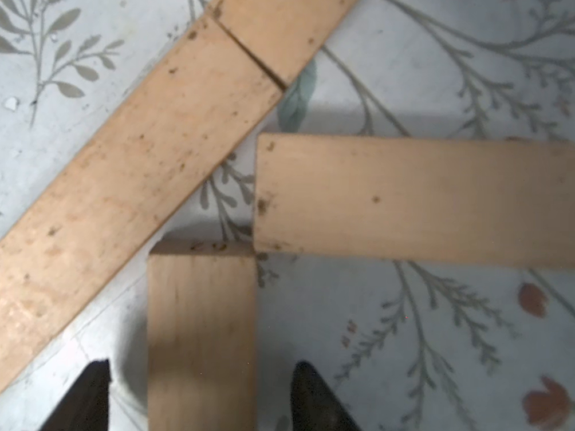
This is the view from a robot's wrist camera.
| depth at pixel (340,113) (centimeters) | 9.8 |
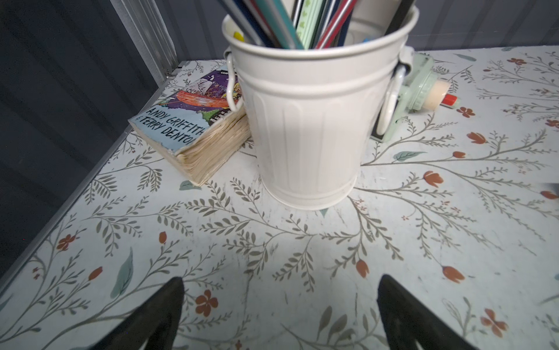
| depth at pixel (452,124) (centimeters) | 20.4 |
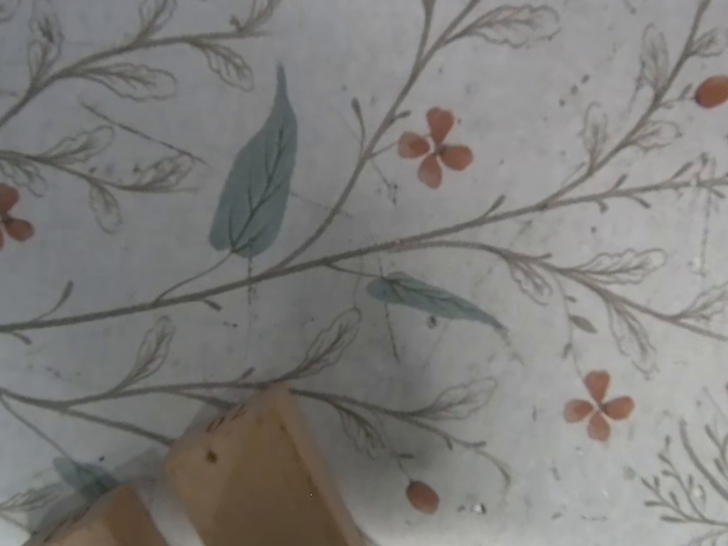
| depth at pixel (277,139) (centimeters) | 10.8 |
